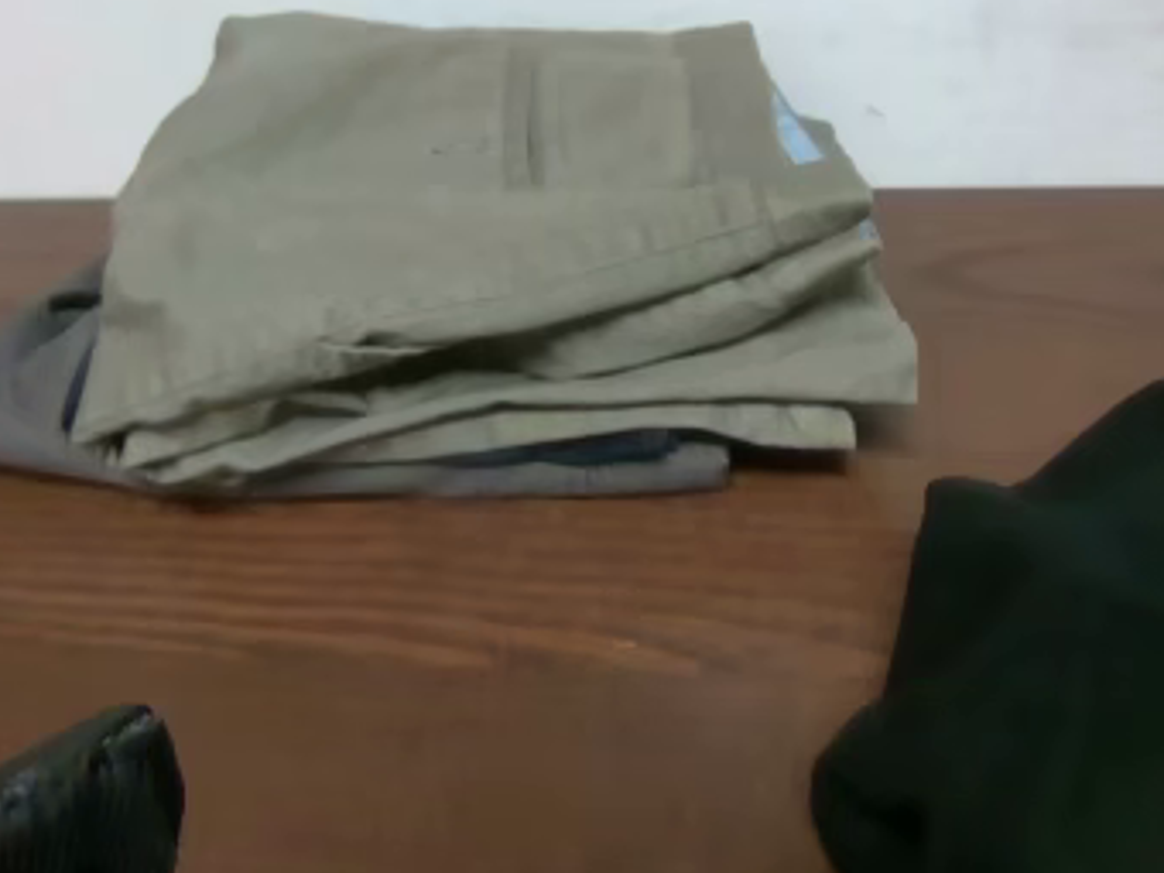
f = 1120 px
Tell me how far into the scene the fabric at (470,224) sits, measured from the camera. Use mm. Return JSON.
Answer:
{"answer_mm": 378}
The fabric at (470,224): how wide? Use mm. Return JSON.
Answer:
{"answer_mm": 259}
